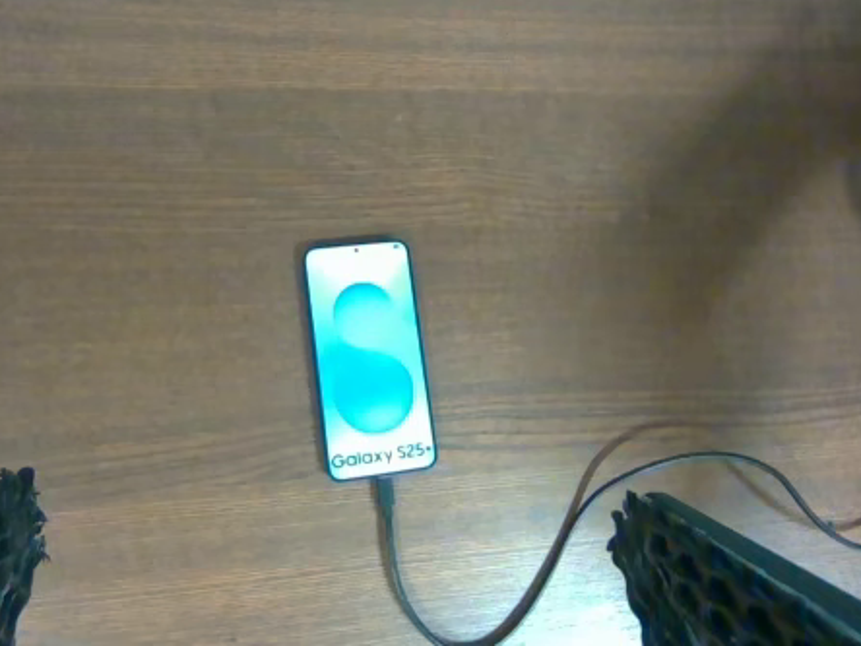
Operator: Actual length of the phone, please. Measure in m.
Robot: 0.160 m.
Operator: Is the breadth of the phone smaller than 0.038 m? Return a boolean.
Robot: False
